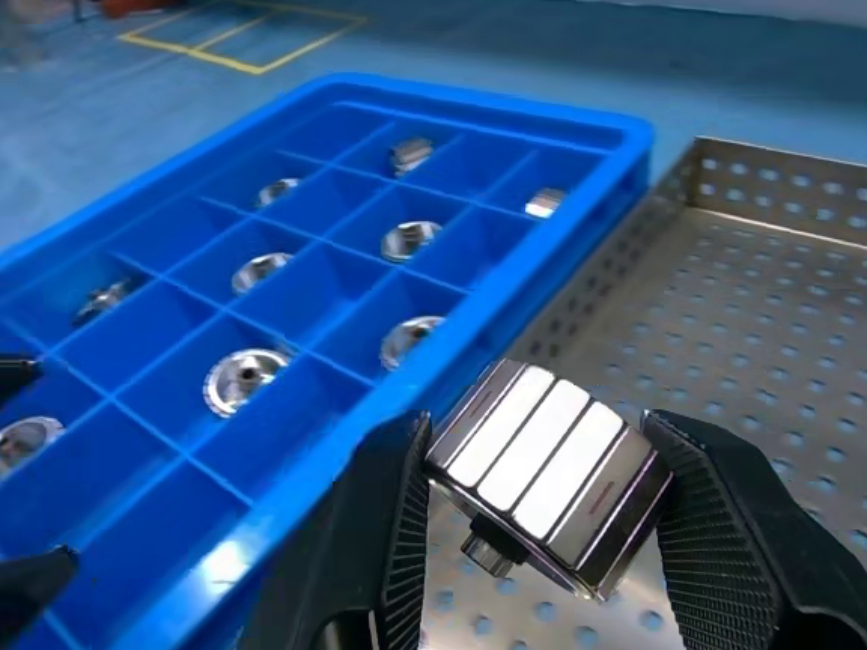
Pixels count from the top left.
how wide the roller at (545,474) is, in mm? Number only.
34
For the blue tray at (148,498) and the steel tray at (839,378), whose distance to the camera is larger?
steel tray
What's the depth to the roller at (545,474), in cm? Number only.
8.5
